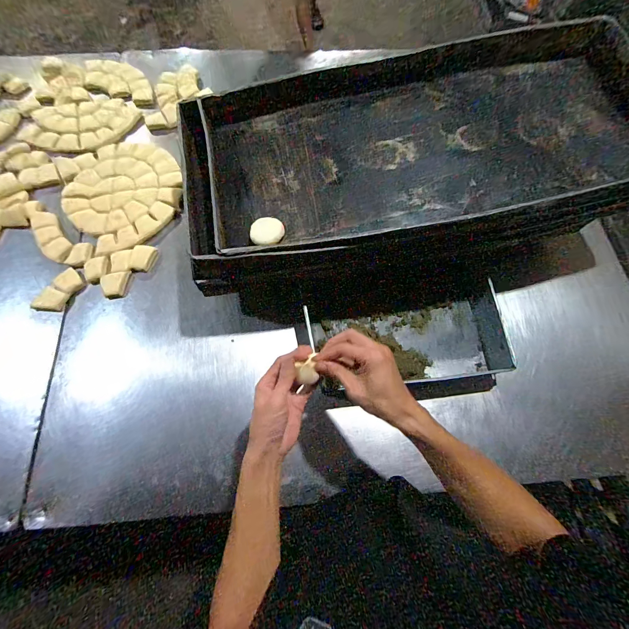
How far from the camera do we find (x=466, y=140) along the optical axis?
57.7 centimetres

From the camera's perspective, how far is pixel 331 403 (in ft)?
1.976

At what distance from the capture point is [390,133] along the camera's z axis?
60.3 centimetres

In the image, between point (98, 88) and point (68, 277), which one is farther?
point (98, 88)

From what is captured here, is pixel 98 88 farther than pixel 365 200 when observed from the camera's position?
Yes

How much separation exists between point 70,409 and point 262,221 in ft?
1.619

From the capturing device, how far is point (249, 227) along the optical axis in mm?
549

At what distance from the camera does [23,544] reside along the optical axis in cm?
51.6

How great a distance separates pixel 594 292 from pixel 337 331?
0.560 metres

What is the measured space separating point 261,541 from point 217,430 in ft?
0.809

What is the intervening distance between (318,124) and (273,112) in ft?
0.323

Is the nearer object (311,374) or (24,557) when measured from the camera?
(311,374)

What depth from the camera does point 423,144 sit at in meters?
0.583

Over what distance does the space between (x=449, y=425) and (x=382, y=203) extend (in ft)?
1.406

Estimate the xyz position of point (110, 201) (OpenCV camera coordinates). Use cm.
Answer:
(-46.3, -25.6, 72.4)

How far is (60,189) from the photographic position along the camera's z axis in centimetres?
73.1

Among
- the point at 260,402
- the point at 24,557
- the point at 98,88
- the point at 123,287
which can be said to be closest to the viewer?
the point at 260,402

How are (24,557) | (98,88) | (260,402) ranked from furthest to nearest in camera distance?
1. (98,88)
2. (24,557)
3. (260,402)

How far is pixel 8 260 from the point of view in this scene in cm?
67.2

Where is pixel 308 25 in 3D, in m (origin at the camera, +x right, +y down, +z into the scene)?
(-0.037, -1.772, 1.960)

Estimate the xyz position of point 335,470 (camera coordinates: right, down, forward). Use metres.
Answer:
(0.035, 0.262, 0.537)

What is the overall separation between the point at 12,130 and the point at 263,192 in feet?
2.360

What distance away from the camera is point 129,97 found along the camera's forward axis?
0.845 meters
